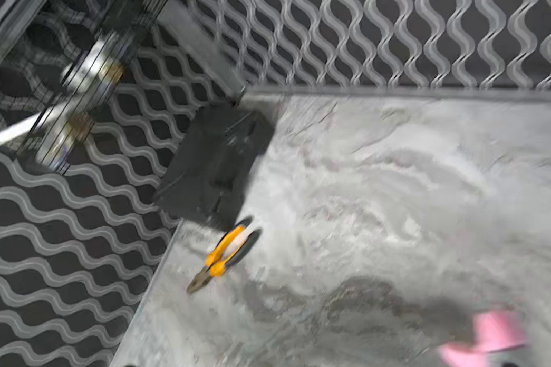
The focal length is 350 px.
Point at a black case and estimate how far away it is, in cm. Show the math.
Position in the image: (202, 186)
Edges: (190, 220), (237, 109)
Apparent size = √((237 - 190)² + (220 - 109)²) = 121 px
Actual size ≈ 22.7 cm
Distance = focal length · actual size / apparent size = 350 · 22.7 / 121 = 65.7 cm
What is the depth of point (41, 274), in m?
0.594
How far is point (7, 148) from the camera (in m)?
0.447
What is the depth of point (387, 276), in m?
0.514
